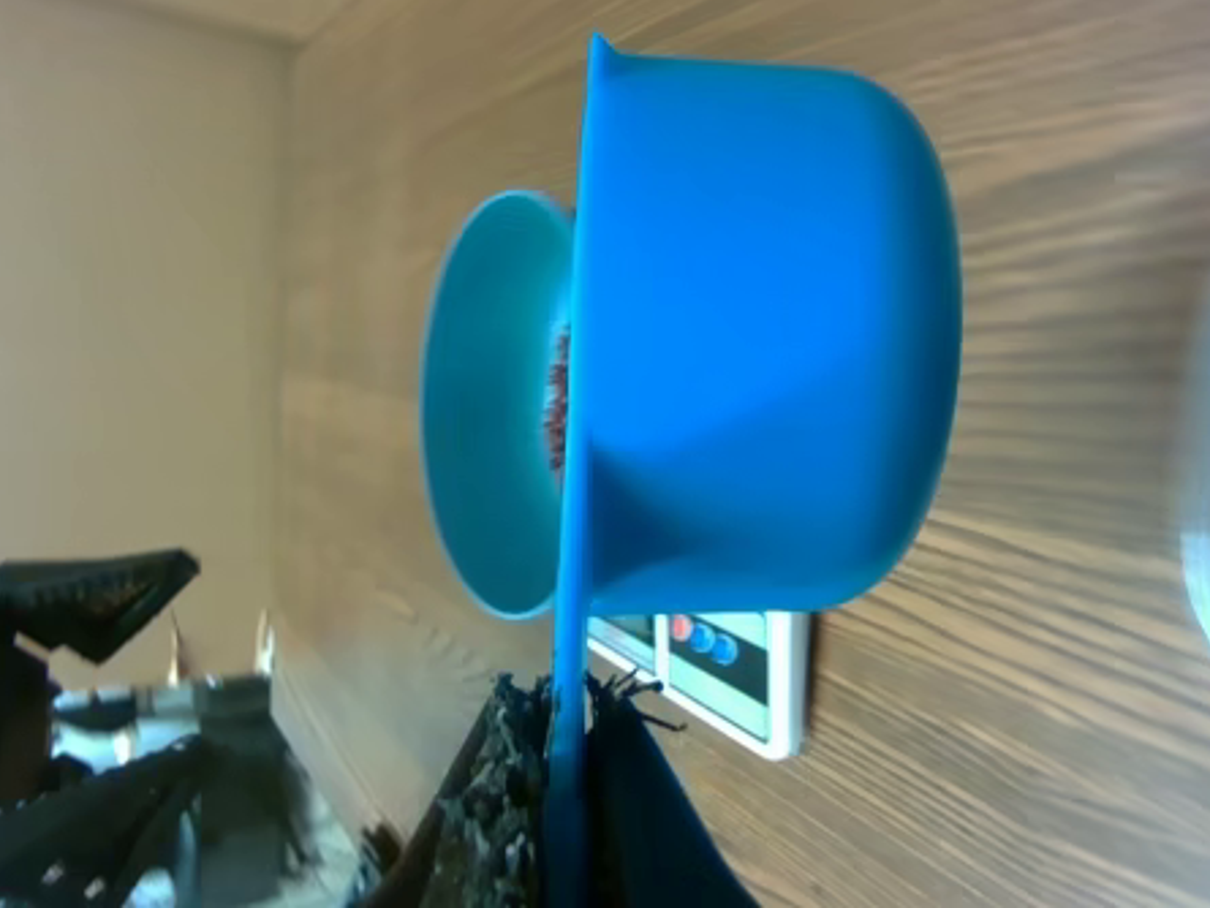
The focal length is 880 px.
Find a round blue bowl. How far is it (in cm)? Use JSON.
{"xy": [498, 313], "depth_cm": 41.8}
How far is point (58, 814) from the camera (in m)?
0.299
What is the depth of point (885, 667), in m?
0.318
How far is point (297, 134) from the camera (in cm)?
100.7
